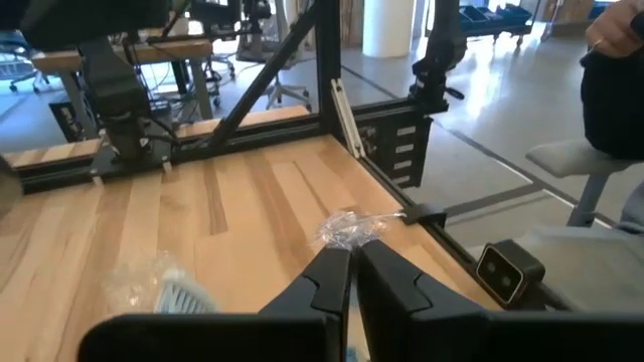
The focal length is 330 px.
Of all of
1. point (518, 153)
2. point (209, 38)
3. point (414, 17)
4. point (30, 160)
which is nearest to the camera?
point (30, 160)

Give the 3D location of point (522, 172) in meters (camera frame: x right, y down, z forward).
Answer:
(1.270, -0.075, 2.067)

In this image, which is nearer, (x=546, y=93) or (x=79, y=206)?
(x=79, y=206)

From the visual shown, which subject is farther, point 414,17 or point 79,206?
point 414,17

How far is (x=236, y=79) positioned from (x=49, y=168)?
10.757 ft

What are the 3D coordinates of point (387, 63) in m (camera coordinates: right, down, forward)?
(0.848, -1.601, 4.319)

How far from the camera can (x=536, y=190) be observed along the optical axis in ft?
6.225

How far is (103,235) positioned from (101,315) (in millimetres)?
137

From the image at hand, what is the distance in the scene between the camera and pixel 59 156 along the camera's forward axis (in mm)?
622

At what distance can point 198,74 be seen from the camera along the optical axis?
1.889 metres

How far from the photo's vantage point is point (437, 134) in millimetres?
2579

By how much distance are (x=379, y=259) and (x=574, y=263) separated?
64.8cm

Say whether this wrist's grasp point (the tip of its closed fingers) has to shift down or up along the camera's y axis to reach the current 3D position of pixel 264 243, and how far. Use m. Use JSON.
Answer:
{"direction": "down", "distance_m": 0.054}

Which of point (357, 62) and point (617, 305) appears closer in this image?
point (617, 305)

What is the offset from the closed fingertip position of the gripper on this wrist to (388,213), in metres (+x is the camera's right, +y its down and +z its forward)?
(0.077, 0.021, 0.327)

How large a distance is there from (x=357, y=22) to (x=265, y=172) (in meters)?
4.846

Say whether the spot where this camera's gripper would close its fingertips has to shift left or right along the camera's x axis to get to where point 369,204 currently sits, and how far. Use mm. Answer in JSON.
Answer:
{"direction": "right", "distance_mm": 54}

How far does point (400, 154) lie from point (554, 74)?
405.0 cm

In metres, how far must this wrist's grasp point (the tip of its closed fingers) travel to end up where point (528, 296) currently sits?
0.265

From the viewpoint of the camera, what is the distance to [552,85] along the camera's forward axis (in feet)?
11.204

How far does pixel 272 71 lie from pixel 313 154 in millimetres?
158

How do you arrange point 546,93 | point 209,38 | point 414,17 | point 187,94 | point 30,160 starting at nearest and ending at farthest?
1. point 30,160
2. point 209,38
3. point 187,94
4. point 546,93
5. point 414,17

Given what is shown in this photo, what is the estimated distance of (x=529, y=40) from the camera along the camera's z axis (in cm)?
516.3

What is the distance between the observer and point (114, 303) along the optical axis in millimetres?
332

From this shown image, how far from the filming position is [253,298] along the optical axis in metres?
0.333

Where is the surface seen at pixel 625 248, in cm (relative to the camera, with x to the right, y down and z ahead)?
(54.2, 11.6, 57.9)

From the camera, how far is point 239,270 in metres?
0.364
